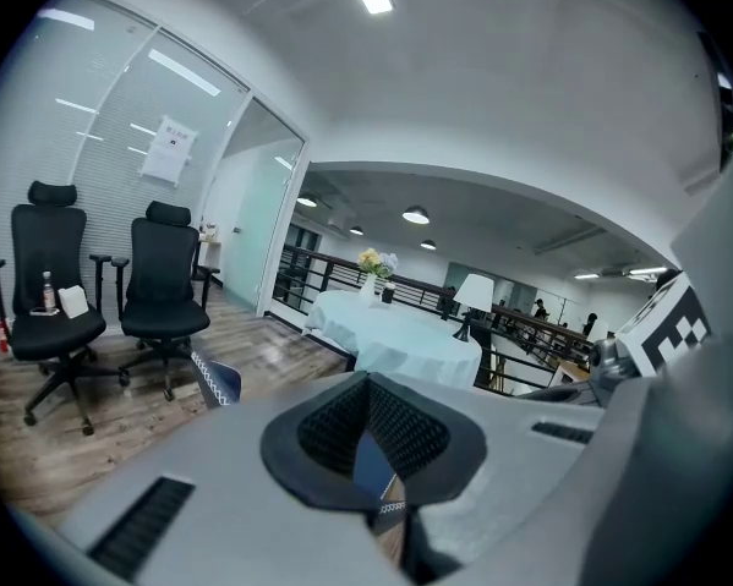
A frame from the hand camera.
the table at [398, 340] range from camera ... 68.9 centimetres
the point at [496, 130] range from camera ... 126.6 centimetres
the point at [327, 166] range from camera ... 206.7 centimetres
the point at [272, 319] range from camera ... 222.2 centimetres
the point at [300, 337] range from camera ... 206.1 centimetres
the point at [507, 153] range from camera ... 126.2 centimetres
